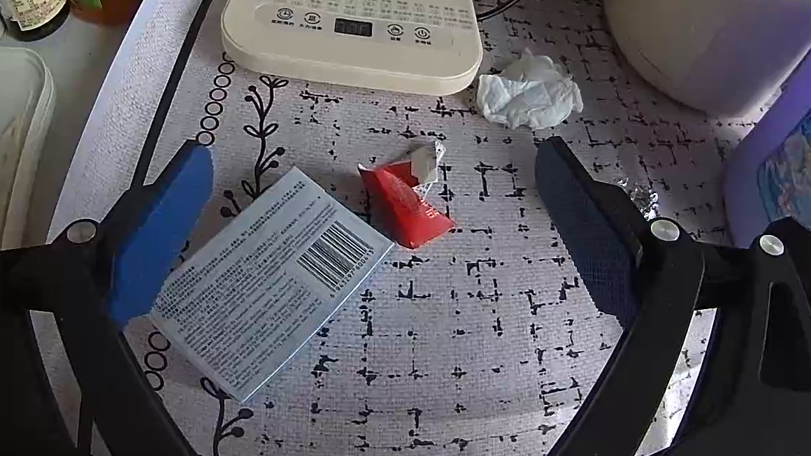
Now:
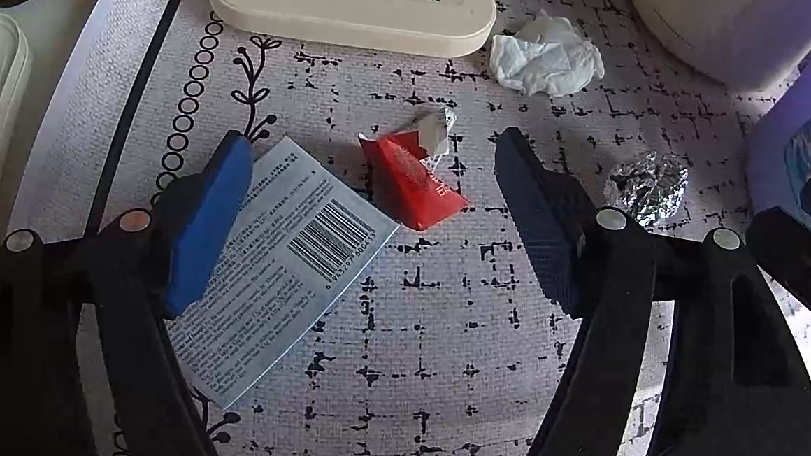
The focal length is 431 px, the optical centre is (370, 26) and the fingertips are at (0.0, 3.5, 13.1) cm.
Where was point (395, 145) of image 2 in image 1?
[389, 174]
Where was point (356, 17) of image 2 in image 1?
[355, 60]
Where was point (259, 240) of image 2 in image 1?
[272, 256]
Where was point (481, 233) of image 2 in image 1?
[467, 252]
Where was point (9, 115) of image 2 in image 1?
[37, 143]
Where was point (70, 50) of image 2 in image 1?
[97, 88]
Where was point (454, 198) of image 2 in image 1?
[442, 221]
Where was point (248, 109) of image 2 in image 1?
[259, 142]
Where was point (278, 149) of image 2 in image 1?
[287, 177]
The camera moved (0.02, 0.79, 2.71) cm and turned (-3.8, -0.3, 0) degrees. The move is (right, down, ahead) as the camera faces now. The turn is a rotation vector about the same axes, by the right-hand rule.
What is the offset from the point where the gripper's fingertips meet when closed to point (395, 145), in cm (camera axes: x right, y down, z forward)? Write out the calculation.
Match in image 1: (389, 174)
Lens distortion: small
Without the rotation = (389, 174) rotated by (3.8, 0.3, 0) degrees = (391, 143)
Disparity in x = 391 − 395 = -4 px, too small to triangulate
Depth ≈ 16.7 cm
Right of the camera = (x − centre x) × depth ÷ focal length = (395 − 370) × 16.7 ÷ 431 = 1.0 cm
Down from the camera = (y − centre y) × depth ÷ focal length = (145 − 26) × 16.7 ÷ 431 = 4.6 cm
Offset = (right, down, depth) − fingertips = (1.0, 4.6, 16.7) − (0.0, 3.5, 13.1) = (1.0, 1.1, 3.6) cm
Would closing now pinch that exact spot? no
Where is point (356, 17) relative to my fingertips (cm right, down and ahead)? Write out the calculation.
Match in image 1: (355, 60)
Lens distortion: small
Without the rotation = (355, 60) rotated by (3.8, 0.3, 0) degrees = (357, 31)
Disparity in y = 31 − 17 = 14 px
Pixels from centre = 31 − 26 = 5 px
Depth = (focal length × move down − pixels from centre × move ahead) ÷ disparity = (431 × 0.79 − 5 × 2.71) ÷ 14 = (340.49 − 13.55) ÷ 14 = 326.94 ÷ 14 = 23.4 cm
Right of the camera = (x − centre x) × depth ÷ focal length = (356 − 370) × 23.4 ÷ 431 = -0.8 cm
Down from the camera = (y − centre y) × depth ÷ focal length = (17 − 26) × 23.4 ÷ 431 = -0.5 cm
Offset = (right, down, depth) − fingertips = (-0.8, -0.5, 23.4) − (0.0, 3.5, 13.1) = (-0.8, -4.0, 10.3) cm
Would closing now pinch that exact spot? no
